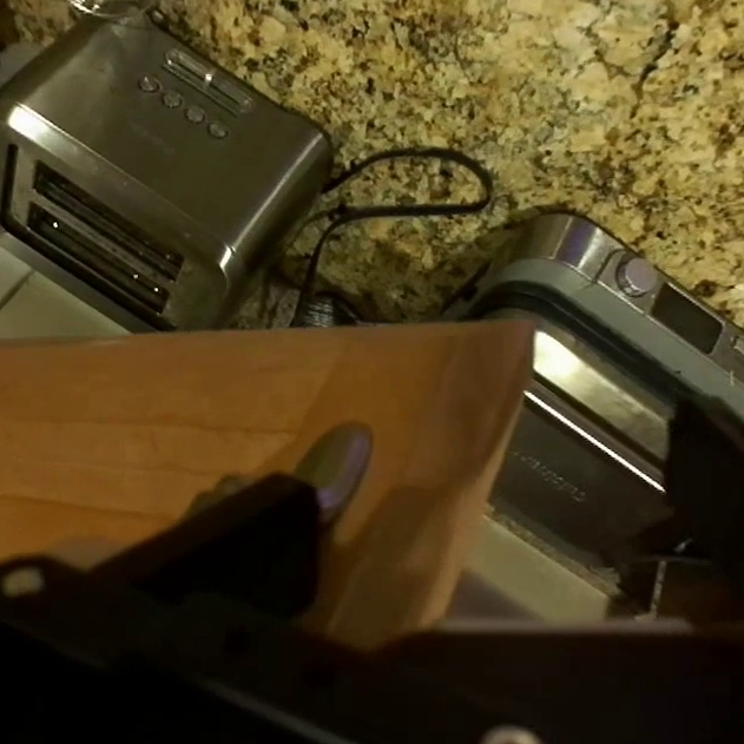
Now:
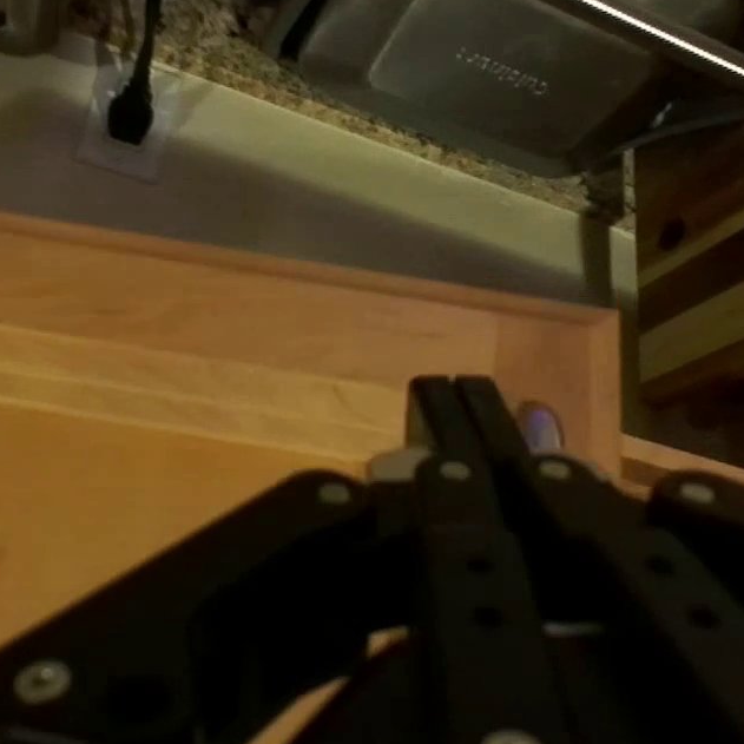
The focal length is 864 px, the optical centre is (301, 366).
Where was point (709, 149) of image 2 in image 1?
[726, 582]
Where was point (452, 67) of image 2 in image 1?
[508, 459]
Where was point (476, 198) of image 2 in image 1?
[516, 558]
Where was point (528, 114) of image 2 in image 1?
[567, 511]
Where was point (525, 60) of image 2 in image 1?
[569, 472]
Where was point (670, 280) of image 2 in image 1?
hidden
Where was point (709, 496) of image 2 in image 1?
on the gripper
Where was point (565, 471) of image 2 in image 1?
on the gripper
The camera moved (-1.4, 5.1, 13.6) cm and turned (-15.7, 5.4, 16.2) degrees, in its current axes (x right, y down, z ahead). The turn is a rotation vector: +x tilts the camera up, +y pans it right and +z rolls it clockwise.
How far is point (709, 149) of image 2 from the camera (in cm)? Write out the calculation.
In image 1: (726, 582)
Lens distortion: small
Without the rotation = (726, 582) rotated by (15.7, -5.4, -16.2) degrees = (634, 232)
Parallax in y = 232 − 149 = 83 px
Pixels from centre = 232 − 366 = -134 px
Depth = (focal length × move down − pixels from centre × move ahead) / parallax = (864 × 5.1 − (-134) × 13.6) / 83 = (4406.4 − (-1822.4)) / 83 = 6228.8 / 83 = 75.0 cm
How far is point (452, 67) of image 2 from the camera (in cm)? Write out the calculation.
In image 1: (508, 459)
Lens distortion: small
Without the rotation = (508, 459) rotated by (15.7, -5.4, -16.2) degrees = (411, 174)
Parallax in y = 174 − 67 = 107 px
Pixels from centre = 174 − 366 = -192 px
Depth = (focal length × move down − pixels from centre × move ahead) / parallax = (864 × 5.1 − (-192) × 13.6) / 107 = (4406.4 − (-2611.2)) / 107 = 7017.6 / 107 = 65.6 cm
